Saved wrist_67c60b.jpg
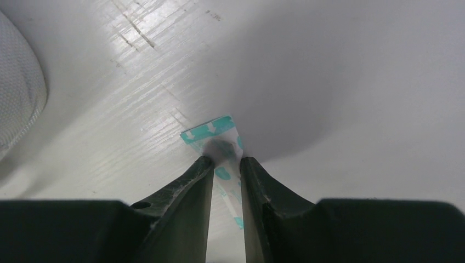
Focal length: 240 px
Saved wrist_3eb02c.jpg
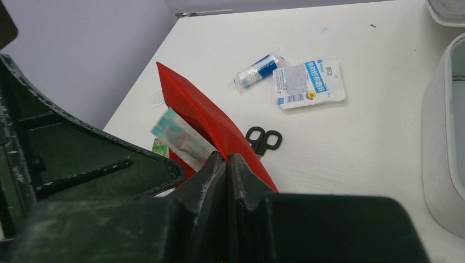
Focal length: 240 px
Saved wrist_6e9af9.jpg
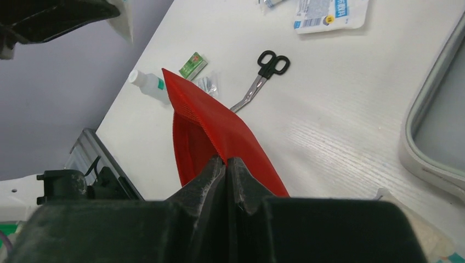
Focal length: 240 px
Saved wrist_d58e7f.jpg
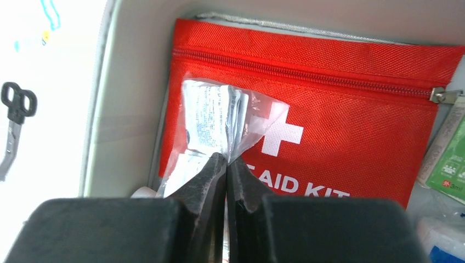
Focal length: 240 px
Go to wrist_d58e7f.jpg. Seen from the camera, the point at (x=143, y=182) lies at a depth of 21 cm.
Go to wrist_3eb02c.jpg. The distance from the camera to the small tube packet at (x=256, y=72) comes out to 45 cm.
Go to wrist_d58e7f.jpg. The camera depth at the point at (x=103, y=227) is 3 cm.
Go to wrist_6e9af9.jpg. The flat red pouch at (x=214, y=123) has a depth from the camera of 16 cm.
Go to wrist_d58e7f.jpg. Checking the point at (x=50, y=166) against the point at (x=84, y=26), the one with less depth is the point at (x=84, y=26).
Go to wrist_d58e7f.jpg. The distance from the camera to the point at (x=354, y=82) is 14 cm.
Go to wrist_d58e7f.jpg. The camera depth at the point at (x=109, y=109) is 16 cm.
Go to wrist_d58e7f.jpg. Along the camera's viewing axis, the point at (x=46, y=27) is 25 cm out.
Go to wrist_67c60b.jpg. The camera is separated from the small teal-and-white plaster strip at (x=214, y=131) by 14 cm.
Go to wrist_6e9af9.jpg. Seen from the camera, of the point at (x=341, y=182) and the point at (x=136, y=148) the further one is the point at (x=136, y=148).
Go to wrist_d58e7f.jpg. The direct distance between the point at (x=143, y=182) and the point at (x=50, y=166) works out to 17 cm.
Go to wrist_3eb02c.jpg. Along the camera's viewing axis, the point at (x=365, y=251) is 3 cm out.
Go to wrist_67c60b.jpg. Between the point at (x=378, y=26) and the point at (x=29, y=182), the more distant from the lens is the point at (x=29, y=182).
